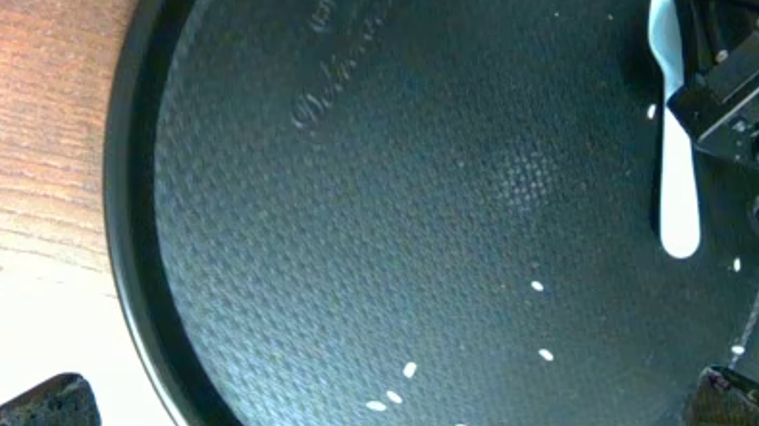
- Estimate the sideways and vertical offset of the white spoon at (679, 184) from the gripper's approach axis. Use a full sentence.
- In the tool frame, pointing the fingers straight at the white spoon at (679, 184) calls for a shift of 14.7 centimeters right and 7.0 centimeters down.
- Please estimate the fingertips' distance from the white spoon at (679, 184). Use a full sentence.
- Measured from the fingertips, the white spoon at (679, 184) is 27.2 centimeters away.
